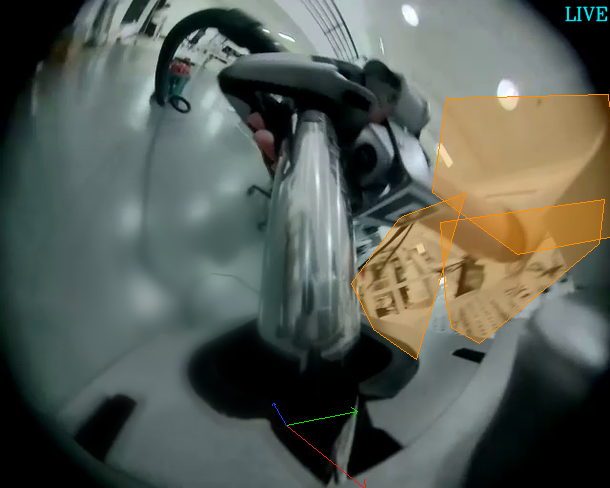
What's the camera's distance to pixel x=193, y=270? roughly 68.6 centimeters
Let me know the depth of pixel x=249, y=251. roughly 104.8 centimeters
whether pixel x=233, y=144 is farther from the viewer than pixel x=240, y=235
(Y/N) Y
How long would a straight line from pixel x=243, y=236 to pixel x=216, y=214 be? roughly 25.6 centimeters
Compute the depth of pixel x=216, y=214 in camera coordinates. roughly 93.6 centimeters
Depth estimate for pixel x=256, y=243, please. roughly 113.7 centimeters
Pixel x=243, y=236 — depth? roughly 105.5 centimeters
